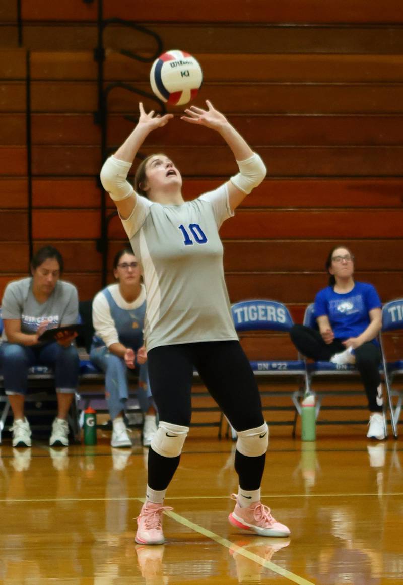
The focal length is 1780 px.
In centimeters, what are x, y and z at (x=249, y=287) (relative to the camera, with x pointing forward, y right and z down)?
(1959, 52, -6)

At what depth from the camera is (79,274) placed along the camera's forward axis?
19187mm

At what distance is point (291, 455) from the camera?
12.1 meters

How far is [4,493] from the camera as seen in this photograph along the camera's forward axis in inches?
369

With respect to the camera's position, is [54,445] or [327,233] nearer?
[54,445]

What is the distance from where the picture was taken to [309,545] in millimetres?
6844

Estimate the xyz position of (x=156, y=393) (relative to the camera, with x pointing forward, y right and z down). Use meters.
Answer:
(7.15, -0.18, 0.41)

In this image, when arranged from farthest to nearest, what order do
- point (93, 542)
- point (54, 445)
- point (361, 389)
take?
point (361, 389) → point (54, 445) → point (93, 542)

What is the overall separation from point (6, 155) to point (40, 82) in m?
0.86

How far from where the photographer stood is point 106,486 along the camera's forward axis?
980 cm

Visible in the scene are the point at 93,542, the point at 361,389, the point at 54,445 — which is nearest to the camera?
the point at 93,542

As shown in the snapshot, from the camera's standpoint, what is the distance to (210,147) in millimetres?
19437

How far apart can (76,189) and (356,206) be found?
3.13 meters

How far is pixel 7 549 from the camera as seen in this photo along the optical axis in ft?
22.4

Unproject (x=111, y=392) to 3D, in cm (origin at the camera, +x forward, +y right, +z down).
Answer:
(1334, -68, 75)

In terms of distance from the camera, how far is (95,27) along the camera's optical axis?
62.4 feet

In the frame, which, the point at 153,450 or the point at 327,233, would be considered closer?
the point at 153,450

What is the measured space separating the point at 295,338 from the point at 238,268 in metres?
5.18

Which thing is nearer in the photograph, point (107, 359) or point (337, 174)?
point (107, 359)

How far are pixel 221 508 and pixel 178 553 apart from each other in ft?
6.04

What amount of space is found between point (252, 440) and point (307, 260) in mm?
12437

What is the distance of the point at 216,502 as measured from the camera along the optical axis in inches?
350

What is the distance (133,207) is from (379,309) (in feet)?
24.2
